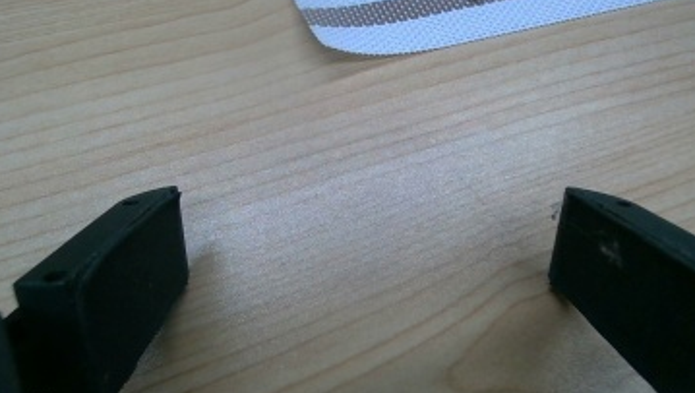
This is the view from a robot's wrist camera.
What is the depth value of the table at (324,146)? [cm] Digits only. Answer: 11.8
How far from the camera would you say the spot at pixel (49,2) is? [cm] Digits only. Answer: 13.6
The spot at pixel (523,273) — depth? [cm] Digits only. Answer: 10.5
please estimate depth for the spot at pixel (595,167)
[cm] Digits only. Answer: 12.0
